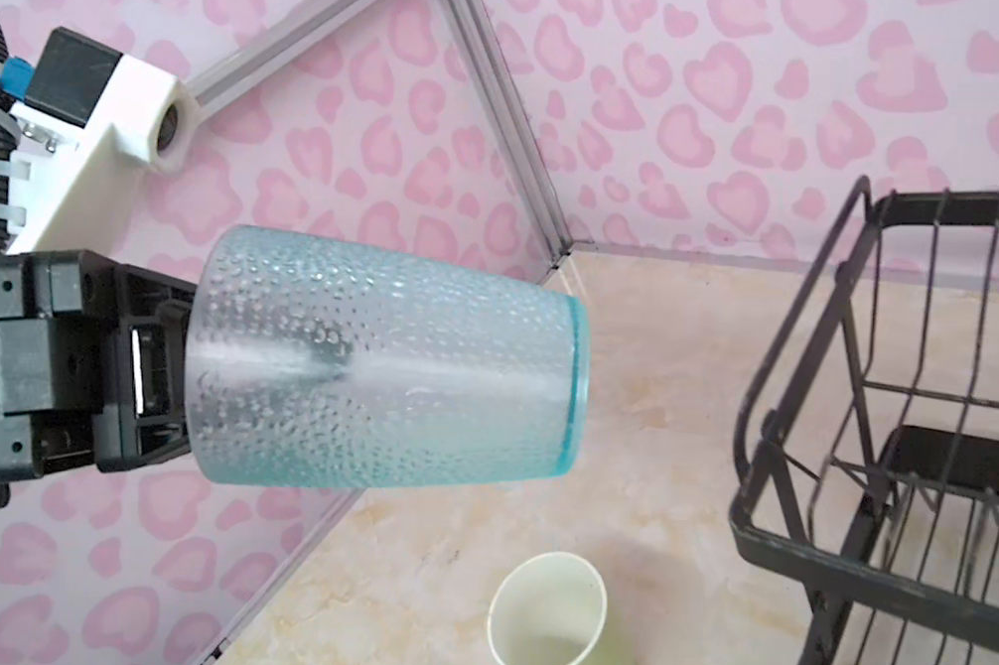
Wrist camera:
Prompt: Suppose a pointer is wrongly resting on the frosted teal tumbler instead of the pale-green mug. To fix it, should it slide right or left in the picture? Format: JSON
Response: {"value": "right"}

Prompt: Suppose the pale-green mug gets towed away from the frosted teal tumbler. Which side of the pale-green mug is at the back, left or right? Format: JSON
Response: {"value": "left"}

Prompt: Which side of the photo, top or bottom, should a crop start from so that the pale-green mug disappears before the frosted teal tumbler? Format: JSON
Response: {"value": "bottom"}

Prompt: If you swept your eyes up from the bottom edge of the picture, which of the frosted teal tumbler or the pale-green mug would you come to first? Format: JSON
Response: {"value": "the pale-green mug"}

